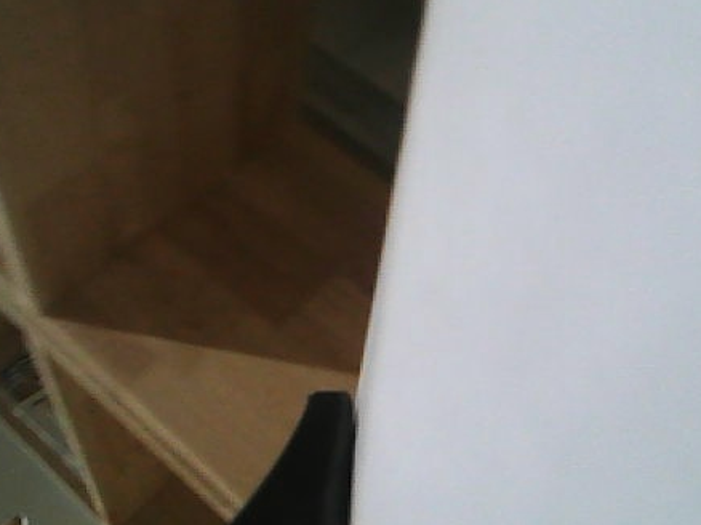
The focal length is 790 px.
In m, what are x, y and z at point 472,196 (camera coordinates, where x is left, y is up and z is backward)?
(-0.010, 0.006, -0.067)

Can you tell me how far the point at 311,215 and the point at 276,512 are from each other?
1.838 ft

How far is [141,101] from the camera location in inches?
20.02

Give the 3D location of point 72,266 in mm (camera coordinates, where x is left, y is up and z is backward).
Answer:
(195, -3, -562)

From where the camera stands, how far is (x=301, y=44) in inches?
24.36

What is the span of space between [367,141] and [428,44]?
27.82 inches

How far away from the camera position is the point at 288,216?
641 mm

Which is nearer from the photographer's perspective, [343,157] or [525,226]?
[525,226]

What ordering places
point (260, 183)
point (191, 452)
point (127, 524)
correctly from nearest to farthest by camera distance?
point (191, 452) → point (260, 183) → point (127, 524)

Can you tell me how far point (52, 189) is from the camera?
494mm

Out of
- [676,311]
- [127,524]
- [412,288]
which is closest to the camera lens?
[676,311]

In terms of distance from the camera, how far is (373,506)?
0.09 metres

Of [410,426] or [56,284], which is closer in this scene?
[410,426]

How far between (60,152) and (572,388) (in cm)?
46.3

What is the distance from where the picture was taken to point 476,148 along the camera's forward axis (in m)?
0.07

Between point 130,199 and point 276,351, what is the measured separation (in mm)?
151

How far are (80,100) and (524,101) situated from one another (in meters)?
0.45

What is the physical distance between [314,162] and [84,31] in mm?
268

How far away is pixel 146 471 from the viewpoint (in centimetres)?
95.8

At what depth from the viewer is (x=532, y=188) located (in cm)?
6.1

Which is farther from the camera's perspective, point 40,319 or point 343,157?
point 343,157

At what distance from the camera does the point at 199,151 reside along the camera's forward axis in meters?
0.60

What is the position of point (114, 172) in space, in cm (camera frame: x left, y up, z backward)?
(15.8, 6.1, -53.2)
